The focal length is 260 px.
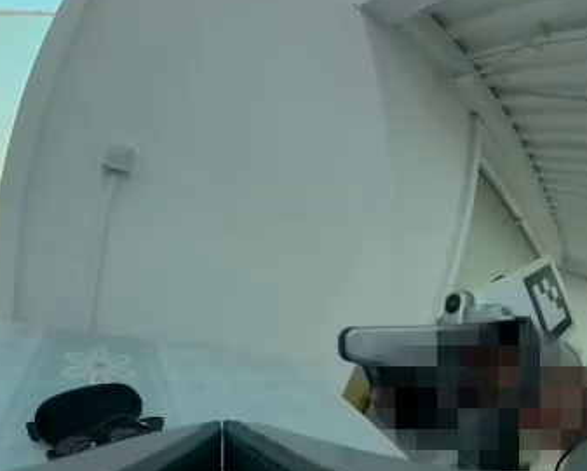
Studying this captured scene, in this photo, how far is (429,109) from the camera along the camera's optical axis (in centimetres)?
156.8

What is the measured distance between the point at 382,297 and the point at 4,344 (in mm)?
1581

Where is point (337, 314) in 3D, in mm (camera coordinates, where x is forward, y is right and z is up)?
(1272, 224, -380)

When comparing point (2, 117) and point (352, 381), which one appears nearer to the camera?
point (2, 117)

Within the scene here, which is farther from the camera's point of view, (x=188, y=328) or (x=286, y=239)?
(x=286, y=239)

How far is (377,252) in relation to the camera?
137.8cm

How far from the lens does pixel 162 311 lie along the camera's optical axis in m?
0.827

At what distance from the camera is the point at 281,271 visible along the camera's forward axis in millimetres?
1080

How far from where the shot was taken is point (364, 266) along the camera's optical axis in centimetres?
133.9

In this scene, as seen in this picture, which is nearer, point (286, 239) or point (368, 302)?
point (286, 239)

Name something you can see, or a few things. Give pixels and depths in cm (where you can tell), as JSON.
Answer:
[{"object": "glasses", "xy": [105, 435]}, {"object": "case", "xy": [82, 407], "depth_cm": 23.5}]

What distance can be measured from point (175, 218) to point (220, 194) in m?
0.185

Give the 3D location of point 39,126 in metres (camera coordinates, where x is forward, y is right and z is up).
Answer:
(0.577, -0.747, 0.397)

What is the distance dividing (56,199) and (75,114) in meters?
0.288

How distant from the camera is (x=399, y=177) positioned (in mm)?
1432

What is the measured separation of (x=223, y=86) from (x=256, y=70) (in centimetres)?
16.0

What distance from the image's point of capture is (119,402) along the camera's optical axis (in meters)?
0.285

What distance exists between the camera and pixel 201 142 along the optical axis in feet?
2.888
